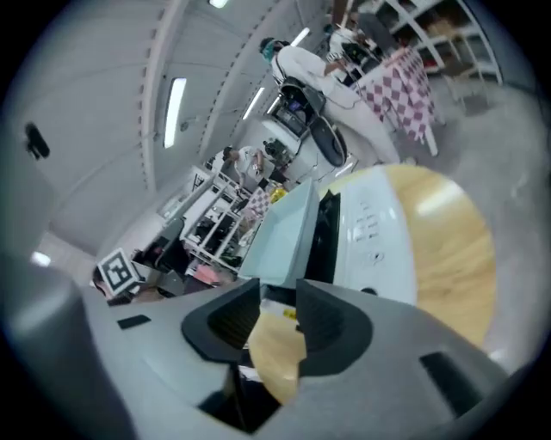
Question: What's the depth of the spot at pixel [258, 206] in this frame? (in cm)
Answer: 201.9 cm.

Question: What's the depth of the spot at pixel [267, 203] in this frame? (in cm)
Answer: 211.0 cm.

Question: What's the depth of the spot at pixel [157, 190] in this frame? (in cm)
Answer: 266.3 cm.

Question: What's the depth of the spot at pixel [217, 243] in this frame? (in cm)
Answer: 307.3 cm.

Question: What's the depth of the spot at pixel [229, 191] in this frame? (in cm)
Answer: 368.2 cm.

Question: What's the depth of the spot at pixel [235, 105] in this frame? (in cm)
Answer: 322.1 cm.

